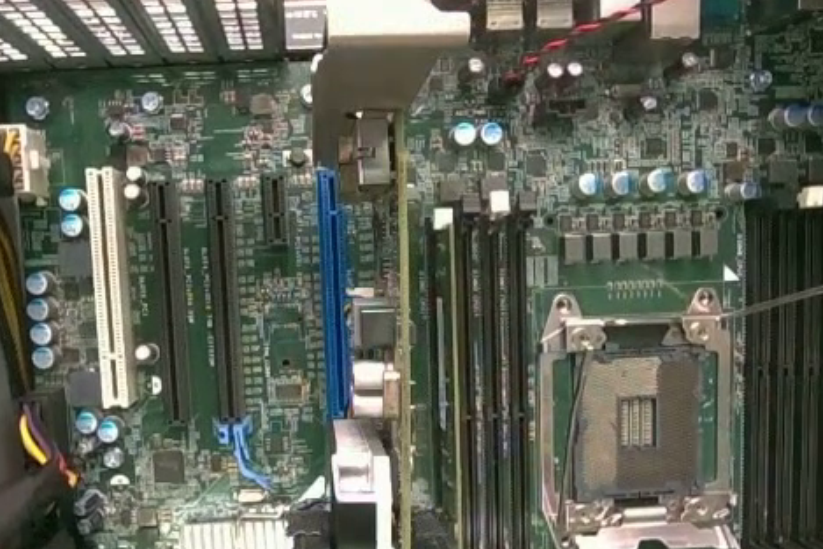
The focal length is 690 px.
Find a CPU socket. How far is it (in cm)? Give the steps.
Location: (634, 411)
Edge pixels: (633, 317), (636, 548)
Size in the image = sqrt((636 - 633)^2 + (548 - 317)^2) = 231 px
Physical size ≈ 8.8 cm
Distance = focal length * physical size / size in the image = 690 * 8.8 / 231 = 26.3 cm
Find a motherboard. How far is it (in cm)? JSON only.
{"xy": [241, 335], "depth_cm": 26.1}
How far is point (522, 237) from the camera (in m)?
0.257
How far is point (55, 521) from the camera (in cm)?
24.0
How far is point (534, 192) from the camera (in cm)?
25.9
